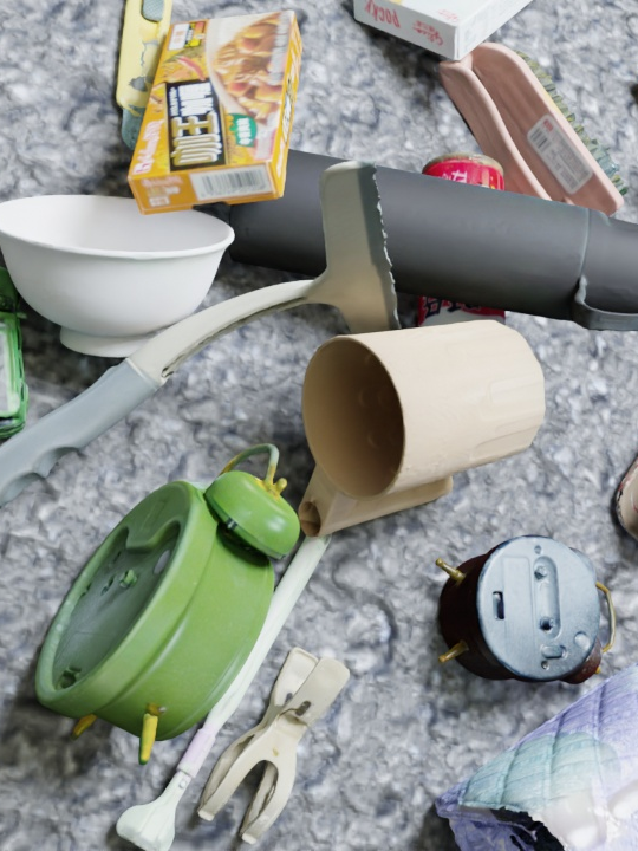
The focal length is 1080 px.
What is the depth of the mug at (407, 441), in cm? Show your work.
Opposite edges: (302, 418), (544, 418)
Real span across the view ≈ 13.0 cm
Span in the image = 544 − 302 = 242 px
Depth = focal length × real span ÷ span in the image = 1080 × 13.0 ÷ 242 = 58.0 cm
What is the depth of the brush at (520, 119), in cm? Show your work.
Opposite edges: (481, 43), (611, 215)
Real span across the view ≈ 14.2 cm
Span in the image = √((611 − 481)² + (215 − 43)²) = 216 px
Depth = focal length × real span ÷ span in the image = 1080 × 14.2 ÷ 216 = 71.0 cm
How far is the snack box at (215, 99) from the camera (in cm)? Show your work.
Opposite edges: (216, 17), (216, 203)
Real span across the view ≈ 10.0 cm
Span in the image = 203 − 17 = 186 px
Depth = focal length × real span ÷ span in the image = 1080 × 10.0 ÷ 186 = 58.1 cm
